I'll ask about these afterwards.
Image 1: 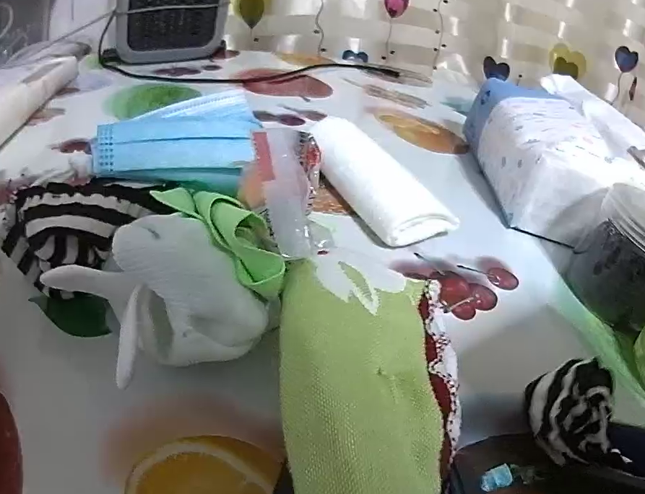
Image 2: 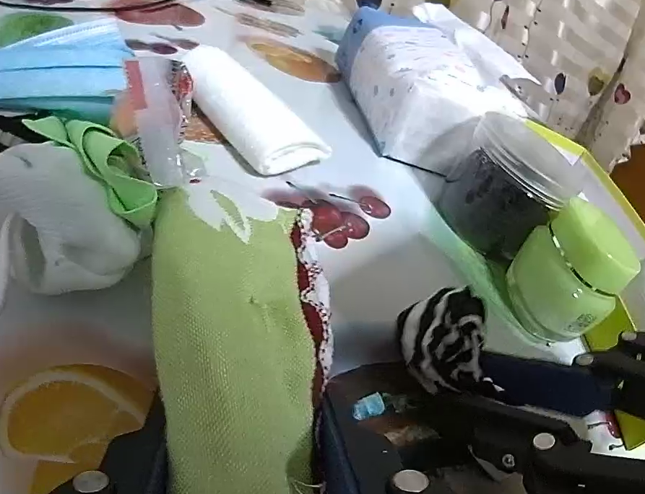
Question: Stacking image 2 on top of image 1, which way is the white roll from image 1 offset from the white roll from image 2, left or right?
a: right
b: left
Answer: a

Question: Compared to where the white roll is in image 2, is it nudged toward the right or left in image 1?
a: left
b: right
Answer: b

